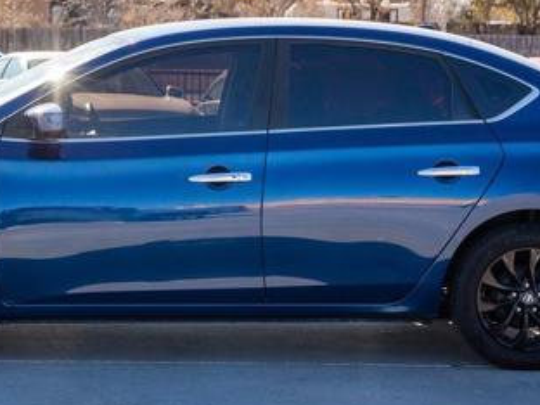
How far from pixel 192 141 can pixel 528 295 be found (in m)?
1.84

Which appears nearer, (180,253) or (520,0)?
(180,253)

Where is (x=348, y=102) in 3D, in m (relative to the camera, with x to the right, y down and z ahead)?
(0.39, -0.50, 6.94)

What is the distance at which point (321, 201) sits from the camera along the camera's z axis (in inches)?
266

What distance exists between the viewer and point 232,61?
6.93 m

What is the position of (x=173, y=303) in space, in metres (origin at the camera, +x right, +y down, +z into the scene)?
(-0.47, 0.50, 6.82)

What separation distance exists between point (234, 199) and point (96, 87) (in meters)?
0.89

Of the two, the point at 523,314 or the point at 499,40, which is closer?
the point at 523,314

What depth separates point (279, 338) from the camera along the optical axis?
304 inches

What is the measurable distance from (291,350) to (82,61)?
1.92 m

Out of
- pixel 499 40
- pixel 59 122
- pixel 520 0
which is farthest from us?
pixel 520 0

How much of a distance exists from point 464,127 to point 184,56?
4.73 feet

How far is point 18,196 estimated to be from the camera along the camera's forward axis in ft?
21.8

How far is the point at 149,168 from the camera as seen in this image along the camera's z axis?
6.71 metres

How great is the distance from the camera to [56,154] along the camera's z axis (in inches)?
264

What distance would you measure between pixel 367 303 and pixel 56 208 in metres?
1.61

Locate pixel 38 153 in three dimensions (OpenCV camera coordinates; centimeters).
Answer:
(-112, -24, 671)

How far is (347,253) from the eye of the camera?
22.4 ft

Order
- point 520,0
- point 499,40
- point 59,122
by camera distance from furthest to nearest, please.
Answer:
point 520,0, point 499,40, point 59,122

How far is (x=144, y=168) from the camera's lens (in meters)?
6.71

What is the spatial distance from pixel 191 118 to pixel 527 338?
2.01 m

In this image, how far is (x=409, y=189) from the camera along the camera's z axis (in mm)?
6820
